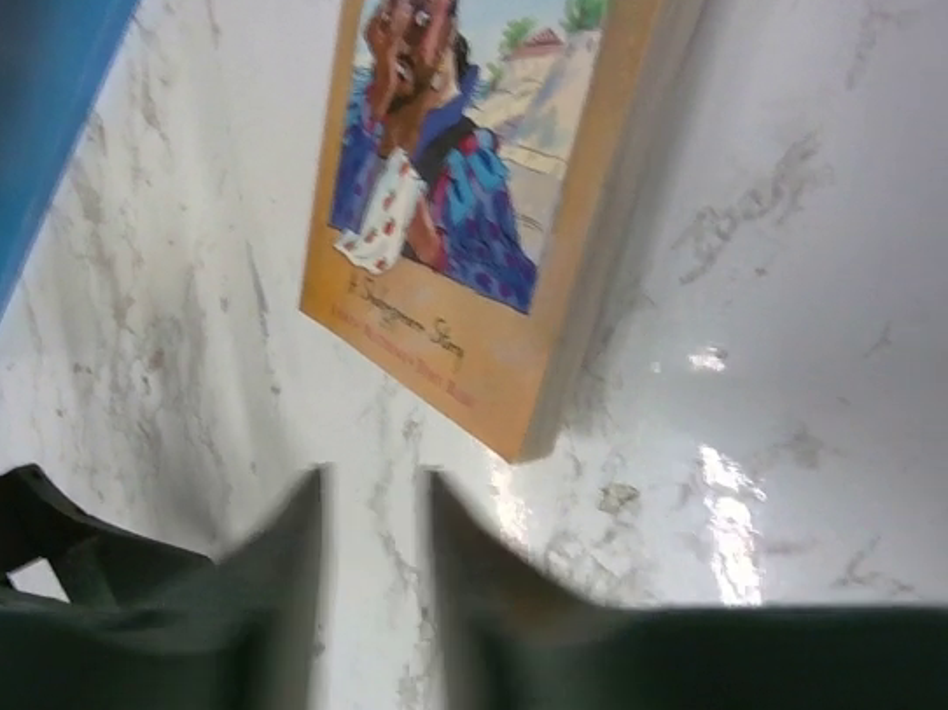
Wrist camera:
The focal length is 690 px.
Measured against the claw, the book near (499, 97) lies right.
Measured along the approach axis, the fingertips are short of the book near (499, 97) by ten centimetres.
